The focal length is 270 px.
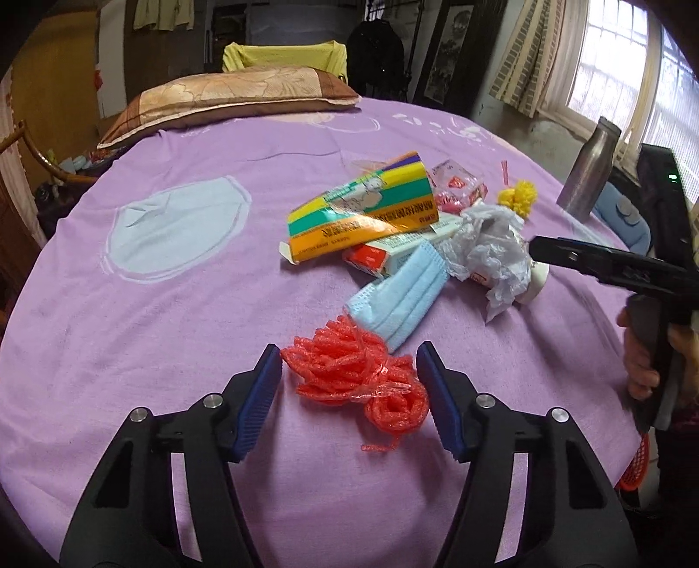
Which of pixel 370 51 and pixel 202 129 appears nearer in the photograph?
pixel 202 129

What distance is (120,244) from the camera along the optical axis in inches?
7.06

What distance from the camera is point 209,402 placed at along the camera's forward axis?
2.76 inches

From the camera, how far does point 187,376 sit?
0.124 meters

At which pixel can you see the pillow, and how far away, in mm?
[231,94], 419 mm

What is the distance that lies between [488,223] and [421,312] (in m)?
0.074

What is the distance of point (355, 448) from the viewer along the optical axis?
0.372 ft

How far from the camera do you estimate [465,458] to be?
0.058m

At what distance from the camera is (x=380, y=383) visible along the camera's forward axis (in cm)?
10.5

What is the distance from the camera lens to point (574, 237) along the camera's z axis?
1.028ft

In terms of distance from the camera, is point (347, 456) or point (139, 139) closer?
point (347, 456)

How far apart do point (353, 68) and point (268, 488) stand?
9.009 ft

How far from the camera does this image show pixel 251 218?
8.88 inches

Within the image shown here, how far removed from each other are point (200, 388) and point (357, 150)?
36.4 cm

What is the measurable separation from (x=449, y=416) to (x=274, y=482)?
0.286 ft

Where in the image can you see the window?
(629,65)

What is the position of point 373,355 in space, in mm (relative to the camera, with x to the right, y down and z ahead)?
(10, 34, 117)

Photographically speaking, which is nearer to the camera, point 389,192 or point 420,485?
point 420,485

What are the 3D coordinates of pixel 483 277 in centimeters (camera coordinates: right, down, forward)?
(9.3, -0.2, 17.2)

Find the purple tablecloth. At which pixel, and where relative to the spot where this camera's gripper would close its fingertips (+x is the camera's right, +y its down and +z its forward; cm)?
(174,331), offset (-11.0, -0.2, 1.0)
